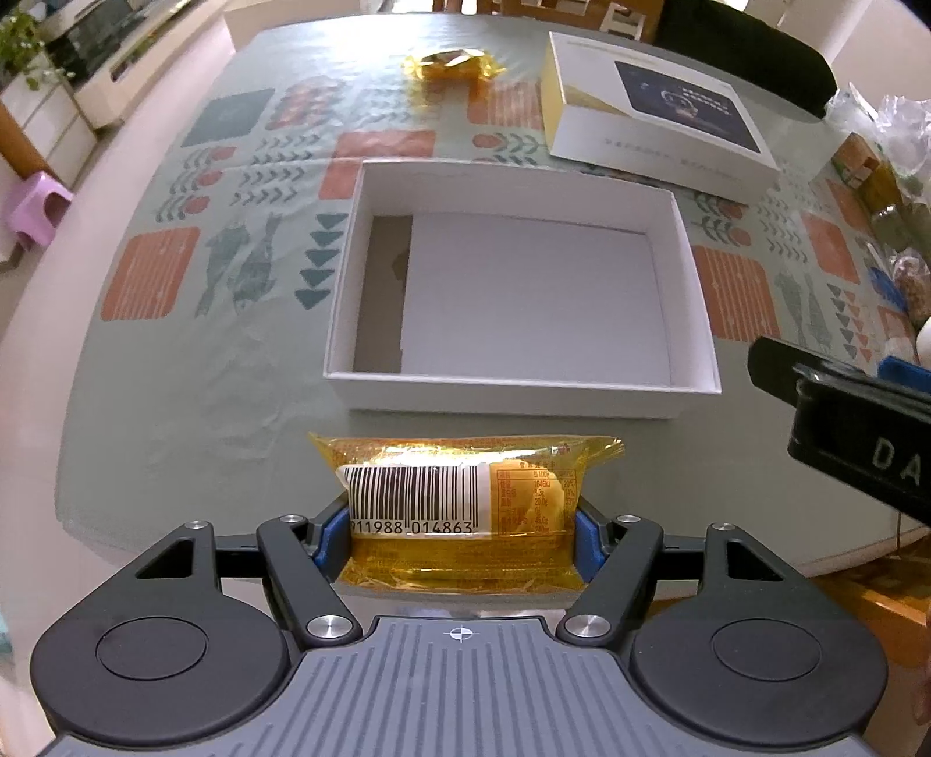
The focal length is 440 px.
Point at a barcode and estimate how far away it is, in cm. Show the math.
Location: (393, 500)
Opposite edges: (349, 500), (489, 499)
Span in the image = sqrt((489 - 349)^2 + (500 - 499)^2) = 140 px
Physical span: about 4.0 cm
Depth = focal length * physical span / span in the image = 440 * 4.0 / 140 = 12.6 cm
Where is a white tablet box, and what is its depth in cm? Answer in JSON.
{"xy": [560, 303], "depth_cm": 32.7}
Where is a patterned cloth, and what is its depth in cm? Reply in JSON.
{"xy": [198, 395], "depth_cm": 29.9}
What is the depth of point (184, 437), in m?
0.289
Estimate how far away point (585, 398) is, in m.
0.265
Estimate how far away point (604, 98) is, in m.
0.327
